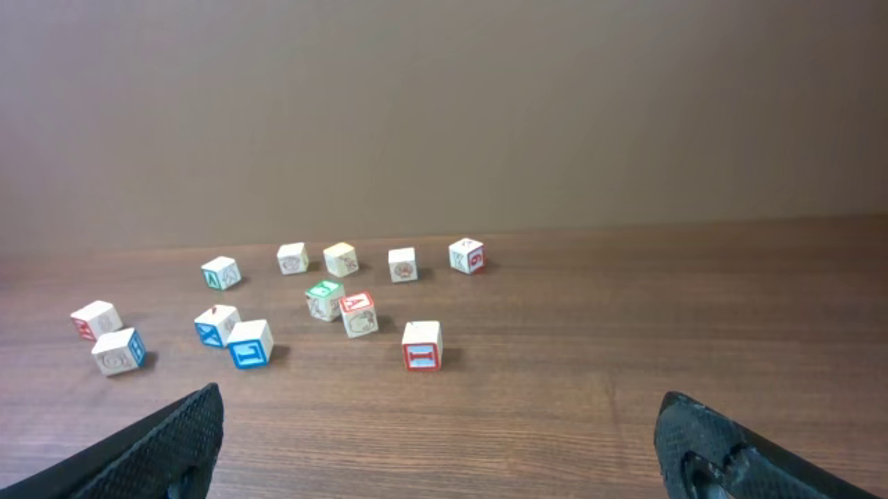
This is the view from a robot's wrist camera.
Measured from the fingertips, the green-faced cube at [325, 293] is 15.2 inches away.
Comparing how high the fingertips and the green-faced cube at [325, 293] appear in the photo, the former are lower.
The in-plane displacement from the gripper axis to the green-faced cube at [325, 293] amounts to 4.7 inches left and 6.4 inches down.
